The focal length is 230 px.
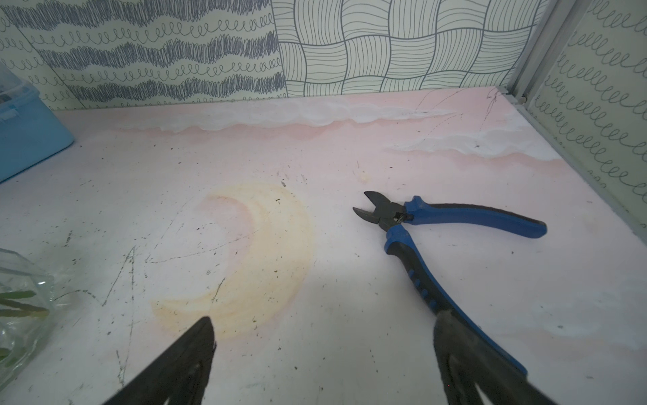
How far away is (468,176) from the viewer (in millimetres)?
242

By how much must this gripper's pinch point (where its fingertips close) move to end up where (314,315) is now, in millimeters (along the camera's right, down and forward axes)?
(-5, 30, 73)

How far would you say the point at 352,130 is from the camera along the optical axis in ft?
1.022

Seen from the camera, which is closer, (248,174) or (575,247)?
(575,247)

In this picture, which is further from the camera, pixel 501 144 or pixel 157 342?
pixel 501 144

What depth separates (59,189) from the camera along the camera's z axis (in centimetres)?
28.0

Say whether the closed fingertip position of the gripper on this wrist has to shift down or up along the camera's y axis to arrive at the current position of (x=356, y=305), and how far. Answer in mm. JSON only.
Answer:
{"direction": "down", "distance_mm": 25}

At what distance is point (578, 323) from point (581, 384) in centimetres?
3.7

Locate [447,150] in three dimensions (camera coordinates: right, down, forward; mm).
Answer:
(152, -53, 271)

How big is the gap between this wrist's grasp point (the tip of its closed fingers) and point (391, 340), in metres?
0.086

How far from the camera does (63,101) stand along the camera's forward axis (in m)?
0.442

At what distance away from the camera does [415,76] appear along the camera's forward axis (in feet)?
1.254

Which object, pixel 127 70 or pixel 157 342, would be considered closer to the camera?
pixel 157 342

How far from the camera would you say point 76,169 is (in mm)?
303

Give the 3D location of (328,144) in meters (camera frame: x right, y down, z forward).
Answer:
(0.010, -0.065, 0.295)

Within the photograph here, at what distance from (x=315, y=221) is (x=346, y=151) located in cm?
10.6

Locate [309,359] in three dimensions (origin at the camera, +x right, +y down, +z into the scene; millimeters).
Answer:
(-7, 100, 151)

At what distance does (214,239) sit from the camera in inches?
8.54

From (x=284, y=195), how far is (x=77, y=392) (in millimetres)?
197

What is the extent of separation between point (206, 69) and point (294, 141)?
0.224 metres

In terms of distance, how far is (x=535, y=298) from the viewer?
0.164 meters

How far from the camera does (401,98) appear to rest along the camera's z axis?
1.156 feet

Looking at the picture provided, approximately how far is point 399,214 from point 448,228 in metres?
0.046

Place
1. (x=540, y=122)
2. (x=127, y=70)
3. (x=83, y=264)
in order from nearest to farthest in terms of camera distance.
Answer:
(x=83, y=264), (x=540, y=122), (x=127, y=70)

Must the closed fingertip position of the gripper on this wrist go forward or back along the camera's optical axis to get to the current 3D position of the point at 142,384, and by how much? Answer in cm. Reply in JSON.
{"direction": "back", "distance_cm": 3.3}

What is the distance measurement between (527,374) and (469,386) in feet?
0.279

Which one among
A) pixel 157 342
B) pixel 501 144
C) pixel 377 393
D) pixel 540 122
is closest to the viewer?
pixel 377 393
